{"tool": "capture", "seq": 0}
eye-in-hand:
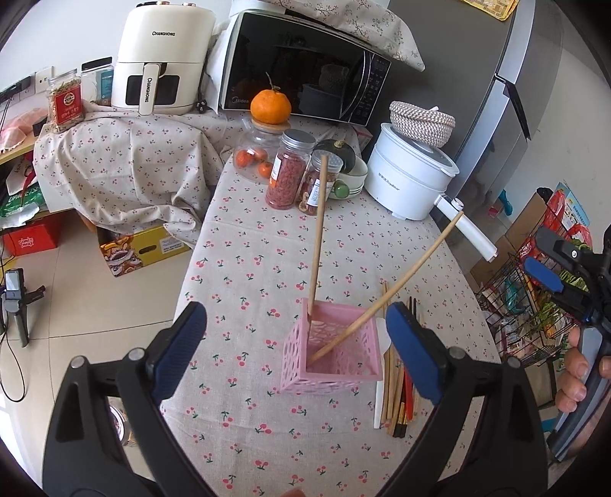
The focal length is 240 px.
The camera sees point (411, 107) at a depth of forty-three centimetres.
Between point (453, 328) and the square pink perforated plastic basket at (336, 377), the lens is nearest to the square pink perforated plastic basket at (336, 377).
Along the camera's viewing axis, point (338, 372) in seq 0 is twenty-four centimetres out.
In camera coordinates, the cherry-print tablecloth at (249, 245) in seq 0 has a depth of thirty-seven centimetres.
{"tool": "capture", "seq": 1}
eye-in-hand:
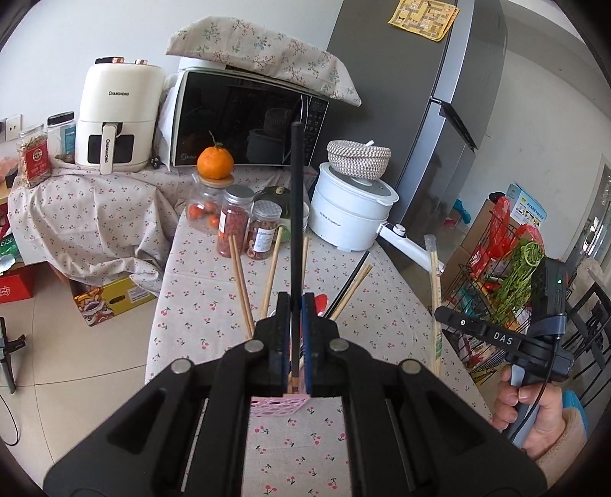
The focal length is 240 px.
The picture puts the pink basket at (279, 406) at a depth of twenty-two centimetres.
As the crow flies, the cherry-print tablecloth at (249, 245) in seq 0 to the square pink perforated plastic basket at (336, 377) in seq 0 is twenty-five centimetres.
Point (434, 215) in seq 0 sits sixty-eight centimetres from the camera.
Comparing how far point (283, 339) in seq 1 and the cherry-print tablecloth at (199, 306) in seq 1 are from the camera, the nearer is point (283, 339) in seq 1.
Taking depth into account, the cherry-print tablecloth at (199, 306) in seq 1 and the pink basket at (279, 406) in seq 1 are twenty-two centimetres apart.
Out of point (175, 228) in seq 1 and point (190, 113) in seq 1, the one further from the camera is point (175, 228) in seq 1.
